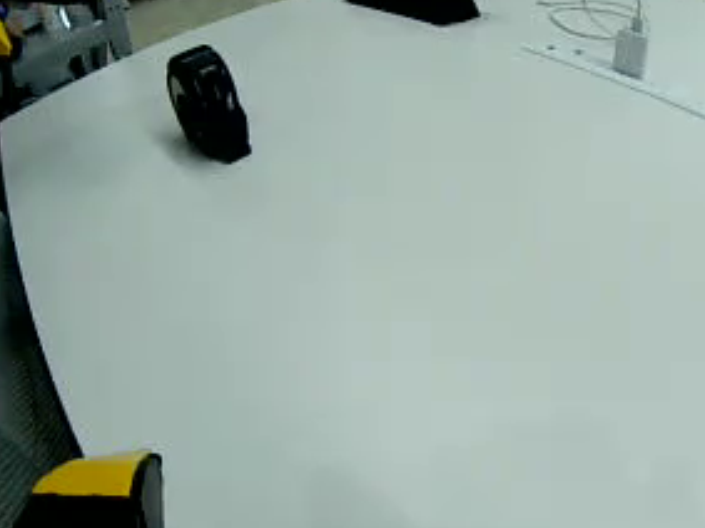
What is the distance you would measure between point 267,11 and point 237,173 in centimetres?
47.0

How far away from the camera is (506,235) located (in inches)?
13.48

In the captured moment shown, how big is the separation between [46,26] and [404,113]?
113.0 cm

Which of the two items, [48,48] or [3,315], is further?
[48,48]

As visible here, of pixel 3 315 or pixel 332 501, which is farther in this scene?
pixel 3 315

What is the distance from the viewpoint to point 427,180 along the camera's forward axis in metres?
0.396

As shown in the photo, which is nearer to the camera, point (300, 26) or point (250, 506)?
point (250, 506)

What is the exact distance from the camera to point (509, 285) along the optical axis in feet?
1.020

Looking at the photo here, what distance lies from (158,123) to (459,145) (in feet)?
1.034

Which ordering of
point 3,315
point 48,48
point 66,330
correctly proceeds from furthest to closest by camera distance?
1. point 48,48
2. point 3,315
3. point 66,330

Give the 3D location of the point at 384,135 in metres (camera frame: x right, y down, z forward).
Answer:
(0.027, -0.111, 0.451)

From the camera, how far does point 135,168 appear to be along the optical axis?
0.461 meters

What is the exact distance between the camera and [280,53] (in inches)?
24.51

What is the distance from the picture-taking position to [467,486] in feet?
0.737

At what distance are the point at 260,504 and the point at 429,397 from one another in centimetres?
10.1

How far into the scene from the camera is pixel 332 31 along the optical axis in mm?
668

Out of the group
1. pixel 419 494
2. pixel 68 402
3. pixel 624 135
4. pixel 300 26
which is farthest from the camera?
pixel 300 26

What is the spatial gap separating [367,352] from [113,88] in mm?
536

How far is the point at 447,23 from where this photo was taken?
649 mm

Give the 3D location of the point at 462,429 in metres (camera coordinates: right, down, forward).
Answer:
(0.051, 0.082, 0.247)

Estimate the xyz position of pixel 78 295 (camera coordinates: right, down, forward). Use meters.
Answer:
(-0.199, 0.026, 0.346)

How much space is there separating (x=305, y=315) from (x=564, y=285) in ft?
0.517

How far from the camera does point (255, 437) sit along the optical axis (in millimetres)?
257
